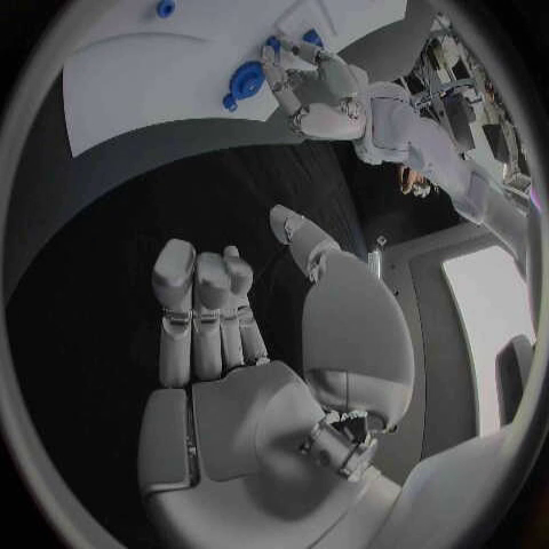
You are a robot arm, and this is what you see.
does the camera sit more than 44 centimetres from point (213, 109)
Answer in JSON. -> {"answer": false}
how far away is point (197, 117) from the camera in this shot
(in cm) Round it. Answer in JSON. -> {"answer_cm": 19}
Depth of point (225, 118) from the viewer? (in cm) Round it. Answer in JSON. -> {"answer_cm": 24}
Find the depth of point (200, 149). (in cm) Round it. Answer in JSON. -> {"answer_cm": 28}
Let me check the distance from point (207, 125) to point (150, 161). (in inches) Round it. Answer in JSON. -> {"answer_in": 5}
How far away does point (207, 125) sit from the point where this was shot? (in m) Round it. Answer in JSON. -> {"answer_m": 0.22}
